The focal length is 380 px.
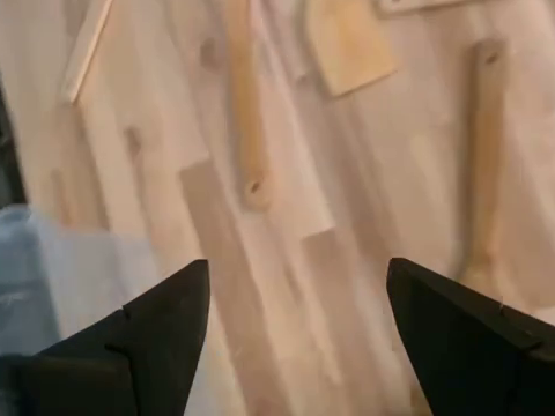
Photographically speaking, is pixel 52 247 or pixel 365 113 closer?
pixel 365 113

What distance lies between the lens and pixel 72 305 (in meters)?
0.40

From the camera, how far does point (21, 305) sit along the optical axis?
40.0 centimetres

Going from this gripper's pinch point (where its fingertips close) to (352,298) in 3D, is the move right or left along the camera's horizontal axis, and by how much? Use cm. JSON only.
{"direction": "right", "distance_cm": 5.8}

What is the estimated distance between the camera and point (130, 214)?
388 millimetres

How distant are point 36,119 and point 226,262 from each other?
0.28 meters

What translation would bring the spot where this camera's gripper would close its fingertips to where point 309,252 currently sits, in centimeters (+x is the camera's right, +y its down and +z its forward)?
(2.1, 2.2, 23.7)

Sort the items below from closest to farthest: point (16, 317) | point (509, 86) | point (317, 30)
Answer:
point (509, 86) < point (317, 30) < point (16, 317)

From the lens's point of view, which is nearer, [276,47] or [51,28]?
[276,47]

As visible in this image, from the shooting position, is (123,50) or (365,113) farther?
(123,50)

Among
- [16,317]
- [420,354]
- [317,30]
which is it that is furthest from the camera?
[16,317]

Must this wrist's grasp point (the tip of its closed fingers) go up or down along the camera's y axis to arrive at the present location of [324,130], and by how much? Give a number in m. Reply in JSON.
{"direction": "up", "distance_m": 0.091}

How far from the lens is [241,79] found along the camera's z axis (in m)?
0.36

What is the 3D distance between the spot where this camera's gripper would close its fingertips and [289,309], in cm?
25.0

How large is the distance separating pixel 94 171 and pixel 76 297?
137 millimetres

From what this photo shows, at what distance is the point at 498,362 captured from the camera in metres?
0.06

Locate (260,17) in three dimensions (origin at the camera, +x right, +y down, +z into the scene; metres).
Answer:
(-0.017, -0.187, 0.366)

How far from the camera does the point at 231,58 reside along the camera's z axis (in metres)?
0.37

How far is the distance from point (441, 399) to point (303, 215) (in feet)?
0.89

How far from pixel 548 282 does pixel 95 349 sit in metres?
0.35

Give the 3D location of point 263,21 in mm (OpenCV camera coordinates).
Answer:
(-14, -183, 365)

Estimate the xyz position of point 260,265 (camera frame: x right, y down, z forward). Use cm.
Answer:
(-1.6, 5.4, 35.6)

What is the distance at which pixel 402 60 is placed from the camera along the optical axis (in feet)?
1.10

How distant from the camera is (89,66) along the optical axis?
406 mm

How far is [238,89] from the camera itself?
0.36 m

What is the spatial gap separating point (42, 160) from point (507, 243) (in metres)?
0.47

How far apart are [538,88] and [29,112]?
1.684ft
